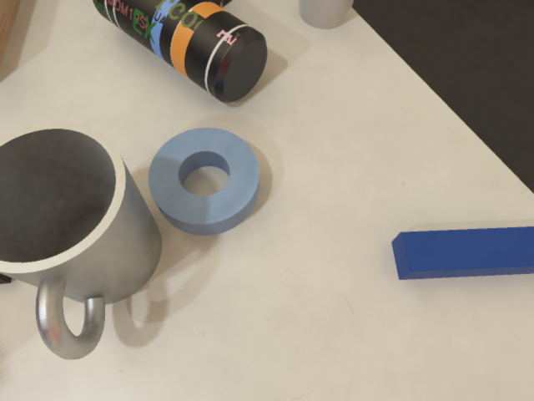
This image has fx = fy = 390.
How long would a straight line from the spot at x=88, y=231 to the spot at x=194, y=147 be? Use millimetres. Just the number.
84
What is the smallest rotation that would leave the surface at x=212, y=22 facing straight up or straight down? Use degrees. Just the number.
4
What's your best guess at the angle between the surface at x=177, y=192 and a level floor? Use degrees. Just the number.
0
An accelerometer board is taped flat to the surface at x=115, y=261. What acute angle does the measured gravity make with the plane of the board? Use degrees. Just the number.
2
